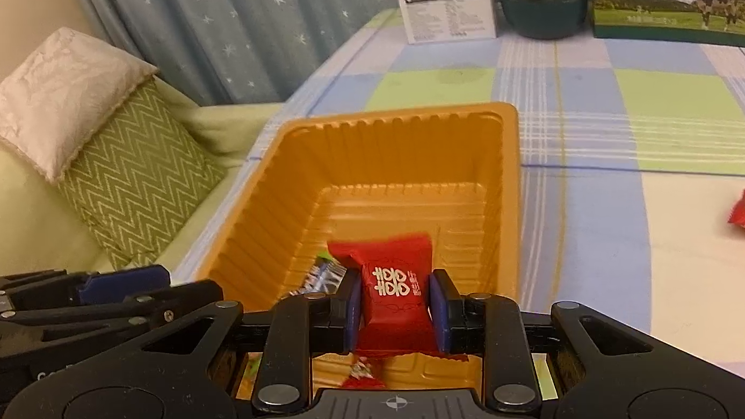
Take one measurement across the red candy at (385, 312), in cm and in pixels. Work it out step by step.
Physical size ≈ 4.1 cm
Opposite edges: (379, 241), (389, 356)
Apparent size = √((389 - 379)² + (356 - 241)²) = 115 px
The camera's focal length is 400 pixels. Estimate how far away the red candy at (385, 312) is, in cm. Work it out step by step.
Distance = focal length · physical size / apparent size = 400 · 4.1 / 115 = 14.3 cm
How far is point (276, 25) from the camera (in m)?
0.906
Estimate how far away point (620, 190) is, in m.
0.299
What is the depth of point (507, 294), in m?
0.195
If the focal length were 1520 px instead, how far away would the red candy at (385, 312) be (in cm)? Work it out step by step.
Distance = focal length · physical size / apparent size = 1520 · 4.1 / 115 = 54.2 cm
